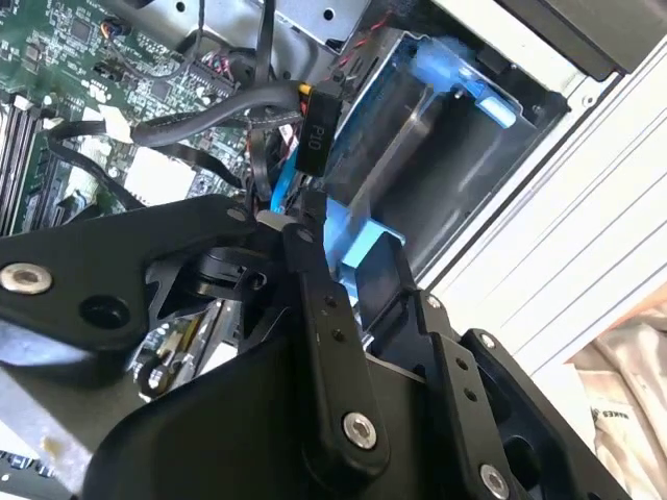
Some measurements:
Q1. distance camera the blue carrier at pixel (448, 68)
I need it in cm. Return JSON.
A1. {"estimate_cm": 15.6}

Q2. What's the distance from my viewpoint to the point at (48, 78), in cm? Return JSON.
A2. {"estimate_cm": 28.7}

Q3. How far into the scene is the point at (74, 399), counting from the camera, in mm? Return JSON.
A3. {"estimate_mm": 61}

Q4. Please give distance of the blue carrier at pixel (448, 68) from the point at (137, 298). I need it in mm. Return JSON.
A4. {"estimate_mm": 140}

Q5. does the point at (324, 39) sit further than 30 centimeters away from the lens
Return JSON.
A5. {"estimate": false}

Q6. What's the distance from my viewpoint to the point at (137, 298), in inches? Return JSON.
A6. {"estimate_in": 2.7}

